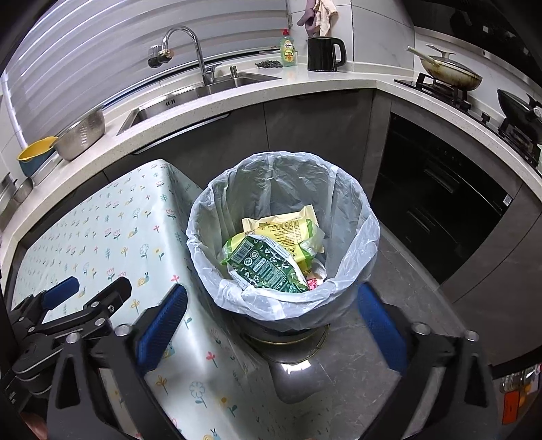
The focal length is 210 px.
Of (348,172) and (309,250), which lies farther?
(348,172)

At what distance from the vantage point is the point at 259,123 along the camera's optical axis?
23.06 inches

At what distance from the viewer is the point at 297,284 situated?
10.67 inches

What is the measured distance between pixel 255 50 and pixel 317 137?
2.364 ft

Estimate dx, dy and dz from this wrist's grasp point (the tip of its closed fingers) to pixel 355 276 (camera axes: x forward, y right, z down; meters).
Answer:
(0.071, 0.084, 0.013)

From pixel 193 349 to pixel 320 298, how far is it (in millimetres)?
133

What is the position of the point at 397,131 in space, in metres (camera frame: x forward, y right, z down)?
(0.691, 0.517, -0.399)

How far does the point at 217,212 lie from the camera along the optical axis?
322 mm

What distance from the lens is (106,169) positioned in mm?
436

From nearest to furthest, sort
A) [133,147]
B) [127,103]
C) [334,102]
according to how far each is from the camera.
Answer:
[133,147] → [334,102] → [127,103]

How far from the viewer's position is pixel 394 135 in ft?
2.35

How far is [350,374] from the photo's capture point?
0.67m

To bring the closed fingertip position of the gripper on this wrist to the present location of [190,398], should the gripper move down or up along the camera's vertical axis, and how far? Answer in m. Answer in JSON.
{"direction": "down", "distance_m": 0.120}

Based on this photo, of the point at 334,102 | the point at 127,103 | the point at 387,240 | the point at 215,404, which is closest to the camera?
the point at 215,404

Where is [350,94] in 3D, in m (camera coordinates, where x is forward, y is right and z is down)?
(0.641, 0.299, -0.508)

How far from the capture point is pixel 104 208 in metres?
0.34

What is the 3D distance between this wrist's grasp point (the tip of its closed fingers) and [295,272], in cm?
15.6

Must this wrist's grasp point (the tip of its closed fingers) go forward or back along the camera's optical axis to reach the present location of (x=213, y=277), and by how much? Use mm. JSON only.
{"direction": "forward", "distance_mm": 87}

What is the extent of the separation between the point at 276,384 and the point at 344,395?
0.29 m

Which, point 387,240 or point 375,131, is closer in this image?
point 375,131

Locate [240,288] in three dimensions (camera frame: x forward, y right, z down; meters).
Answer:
(0.204, -0.032, 0.061)

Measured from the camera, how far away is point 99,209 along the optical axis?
0.34 m

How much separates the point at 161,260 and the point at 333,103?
2.412 ft

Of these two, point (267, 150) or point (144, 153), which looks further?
point (267, 150)

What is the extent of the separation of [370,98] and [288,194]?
67.9 cm

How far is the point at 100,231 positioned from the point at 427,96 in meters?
1.04

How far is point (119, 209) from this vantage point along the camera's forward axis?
1.066ft
